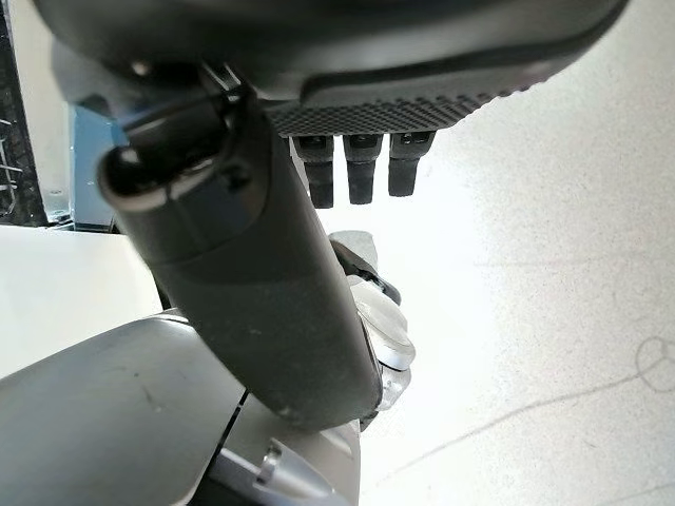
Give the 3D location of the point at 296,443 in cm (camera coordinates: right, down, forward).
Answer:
(-1.2, 5.4, 9.6)

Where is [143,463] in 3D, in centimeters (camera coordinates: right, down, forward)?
(-4.2, 4.3, 6.9)

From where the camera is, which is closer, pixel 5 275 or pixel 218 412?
pixel 218 412

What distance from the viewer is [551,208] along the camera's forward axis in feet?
2.028

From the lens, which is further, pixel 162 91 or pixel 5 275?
pixel 5 275

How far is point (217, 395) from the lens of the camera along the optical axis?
0.300ft

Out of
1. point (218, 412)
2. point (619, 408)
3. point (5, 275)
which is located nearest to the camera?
point (218, 412)

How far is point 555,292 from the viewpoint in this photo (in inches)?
23.92

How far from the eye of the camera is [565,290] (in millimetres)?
605

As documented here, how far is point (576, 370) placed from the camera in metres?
0.596

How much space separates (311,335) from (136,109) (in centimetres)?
5.2

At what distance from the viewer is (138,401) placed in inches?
3.20

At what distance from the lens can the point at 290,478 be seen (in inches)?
3.24

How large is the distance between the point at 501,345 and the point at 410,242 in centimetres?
26.5

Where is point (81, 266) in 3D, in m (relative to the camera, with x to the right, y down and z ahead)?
(-0.405, 0.003, 0.505)

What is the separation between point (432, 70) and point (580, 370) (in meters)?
0.736

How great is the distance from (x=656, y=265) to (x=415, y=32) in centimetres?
79.6

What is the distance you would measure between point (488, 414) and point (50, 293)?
0.757 meters

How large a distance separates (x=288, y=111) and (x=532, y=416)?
732 mm

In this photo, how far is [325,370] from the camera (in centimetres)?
8.2

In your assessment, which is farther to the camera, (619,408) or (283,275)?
(619,408)

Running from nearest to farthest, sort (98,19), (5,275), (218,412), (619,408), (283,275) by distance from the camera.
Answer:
1. (98,19)
2. (283,275)
3. (218,412)
4. (5,275)
5. (619,408)

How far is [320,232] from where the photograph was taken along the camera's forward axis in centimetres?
6.8
